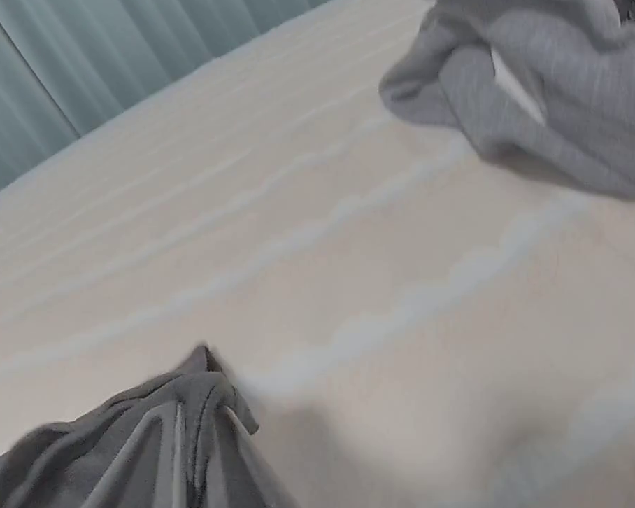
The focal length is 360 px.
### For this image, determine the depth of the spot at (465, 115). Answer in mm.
204 millimetres

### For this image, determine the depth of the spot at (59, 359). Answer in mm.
189 millimetres

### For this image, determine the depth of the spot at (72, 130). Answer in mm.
1096 millimetres

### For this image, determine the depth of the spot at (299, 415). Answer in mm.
134 millimetres

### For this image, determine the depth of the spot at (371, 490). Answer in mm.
109 millimetres

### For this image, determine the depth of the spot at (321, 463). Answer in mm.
119 millimetres

